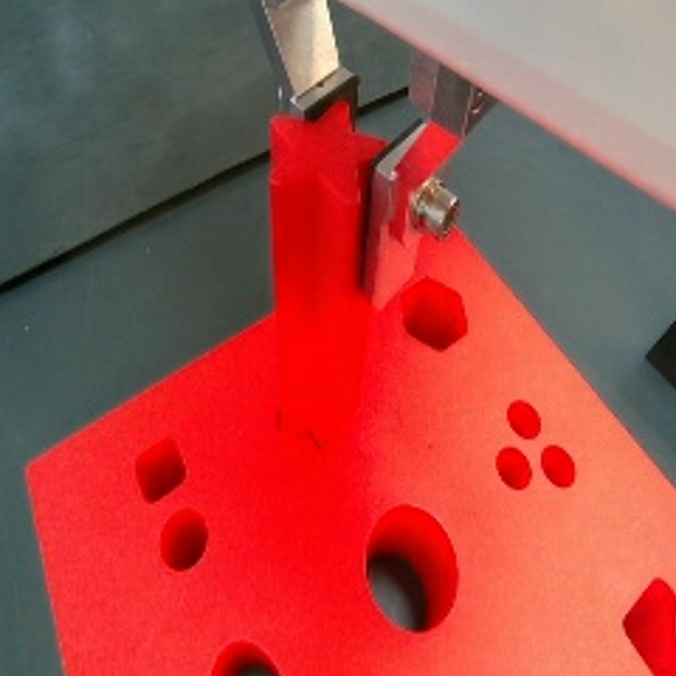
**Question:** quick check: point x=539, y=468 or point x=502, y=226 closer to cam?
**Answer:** point x=539, y=468

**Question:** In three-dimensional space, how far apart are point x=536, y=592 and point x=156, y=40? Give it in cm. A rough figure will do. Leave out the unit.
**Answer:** 32

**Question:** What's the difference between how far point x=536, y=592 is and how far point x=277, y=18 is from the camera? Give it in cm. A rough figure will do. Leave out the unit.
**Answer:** 5

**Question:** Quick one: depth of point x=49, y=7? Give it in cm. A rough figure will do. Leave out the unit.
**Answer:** 26

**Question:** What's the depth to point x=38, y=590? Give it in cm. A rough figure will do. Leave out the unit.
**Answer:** 20

